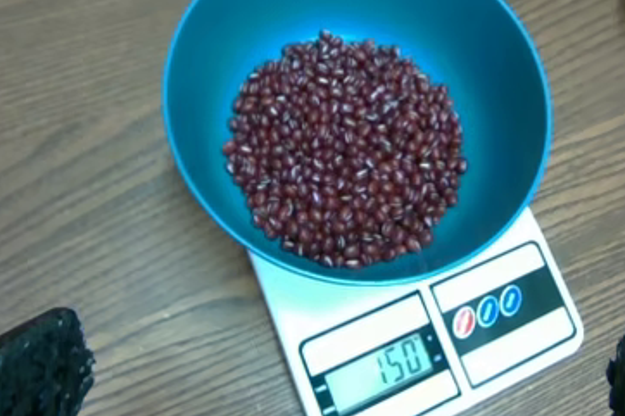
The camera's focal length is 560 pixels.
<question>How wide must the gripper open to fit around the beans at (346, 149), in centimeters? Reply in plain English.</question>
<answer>The physical width of the beans at (346, 149) comes out to 12.0 cm.</answer>
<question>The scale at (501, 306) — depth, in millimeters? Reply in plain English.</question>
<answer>In camera coordinates, the scale at (501, 306) has a depth of 296 mm.</answer>
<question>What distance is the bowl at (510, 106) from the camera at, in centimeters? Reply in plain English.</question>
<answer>The depth of the bowl at (510, 106) is 27.2 cm.</answer>
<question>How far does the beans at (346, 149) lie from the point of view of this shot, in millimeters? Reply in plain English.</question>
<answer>The depth of the beans at (346, 149) is 274 mm.</answer>
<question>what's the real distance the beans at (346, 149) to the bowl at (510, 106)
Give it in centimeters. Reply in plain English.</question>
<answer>Taking depth into account, the beans at (346, 149) and the bowl at (510, 106) are 8.2 cm apart.</answer>
